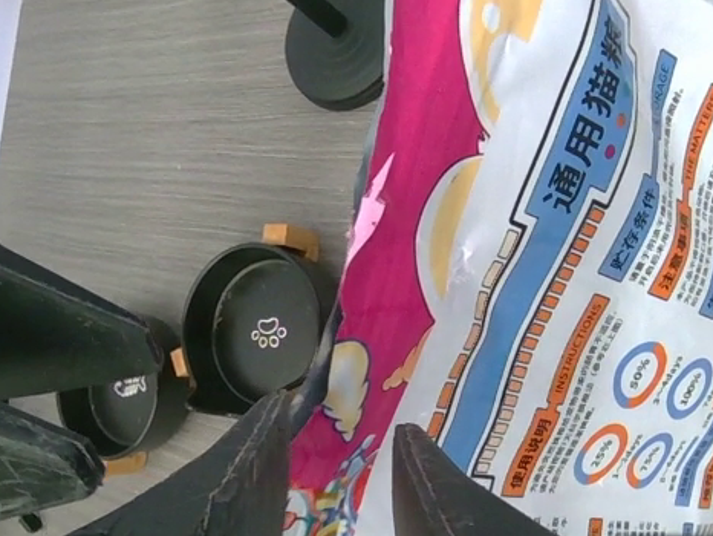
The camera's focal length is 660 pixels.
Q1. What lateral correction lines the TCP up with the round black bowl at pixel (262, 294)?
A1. 0.061 m left

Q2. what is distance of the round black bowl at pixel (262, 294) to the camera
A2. approximately 0.508 m

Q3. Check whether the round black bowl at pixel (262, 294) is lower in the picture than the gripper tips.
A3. no

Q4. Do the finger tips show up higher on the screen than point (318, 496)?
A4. yes

